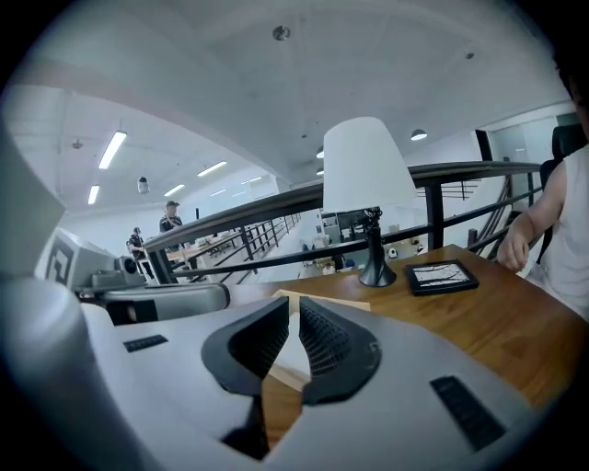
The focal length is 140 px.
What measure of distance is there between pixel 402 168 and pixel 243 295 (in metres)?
0.52

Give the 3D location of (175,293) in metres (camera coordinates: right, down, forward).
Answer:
(-0.085, 0.044, 0.077)

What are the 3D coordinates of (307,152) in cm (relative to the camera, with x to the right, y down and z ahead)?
(44.5, -285.3, 454.3)

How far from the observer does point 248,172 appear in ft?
14.68

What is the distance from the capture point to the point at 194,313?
8.4cm

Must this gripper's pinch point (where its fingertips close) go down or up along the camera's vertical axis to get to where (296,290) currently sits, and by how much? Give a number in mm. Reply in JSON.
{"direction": "down", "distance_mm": 113}

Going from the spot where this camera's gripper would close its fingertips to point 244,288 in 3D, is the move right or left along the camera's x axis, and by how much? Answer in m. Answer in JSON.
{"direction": "left", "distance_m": 0.170}

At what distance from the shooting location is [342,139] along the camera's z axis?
215 mm

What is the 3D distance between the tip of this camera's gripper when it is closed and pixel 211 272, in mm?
634

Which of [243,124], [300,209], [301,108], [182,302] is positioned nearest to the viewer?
[182,302]

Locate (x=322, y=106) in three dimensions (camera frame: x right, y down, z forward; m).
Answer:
(0.648, -3.007, 2.616)

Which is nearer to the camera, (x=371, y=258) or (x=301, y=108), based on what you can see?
(x=371, y=258)

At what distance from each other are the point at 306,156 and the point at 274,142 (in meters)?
1.71

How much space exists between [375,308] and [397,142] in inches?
252.88

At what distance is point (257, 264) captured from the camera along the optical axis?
0.53 metres

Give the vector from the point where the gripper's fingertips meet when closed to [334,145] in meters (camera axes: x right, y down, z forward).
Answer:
(0.080, -0.216, 0.125)

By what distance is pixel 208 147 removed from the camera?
3.23m

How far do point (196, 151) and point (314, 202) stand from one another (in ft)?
14.90

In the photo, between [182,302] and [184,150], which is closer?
[182,302]

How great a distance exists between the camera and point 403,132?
3519 mm

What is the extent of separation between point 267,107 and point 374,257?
11.462 feet

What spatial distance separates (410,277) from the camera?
26.4 centimetres

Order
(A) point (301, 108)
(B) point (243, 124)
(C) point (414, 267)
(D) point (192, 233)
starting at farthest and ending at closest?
(A) point (301, 108) > (B) point (243, 124) > (D) point (192, 233) > (C) point (414, 267)

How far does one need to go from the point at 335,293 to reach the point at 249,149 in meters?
2.85

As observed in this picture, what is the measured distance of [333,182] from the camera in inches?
9.78

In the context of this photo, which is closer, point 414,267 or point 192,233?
point 414,267

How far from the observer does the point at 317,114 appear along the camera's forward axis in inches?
113.24
